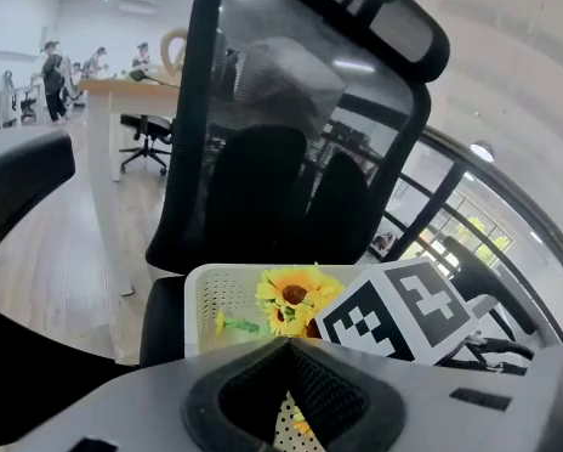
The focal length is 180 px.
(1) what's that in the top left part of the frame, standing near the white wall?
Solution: It's a person in dark clothing, with other people nearby.
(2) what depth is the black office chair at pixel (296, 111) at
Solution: 26.1 cm
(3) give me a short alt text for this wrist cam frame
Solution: A gripper with a patterned marker cube reaches over a pale basket of yellow artificial-looking flowers on an office chair.
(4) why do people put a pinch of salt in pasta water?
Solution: It seasons the pasta as it cooks and absorbs water.
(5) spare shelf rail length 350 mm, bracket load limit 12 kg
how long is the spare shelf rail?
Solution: 350 mm
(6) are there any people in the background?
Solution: Yes, a few.
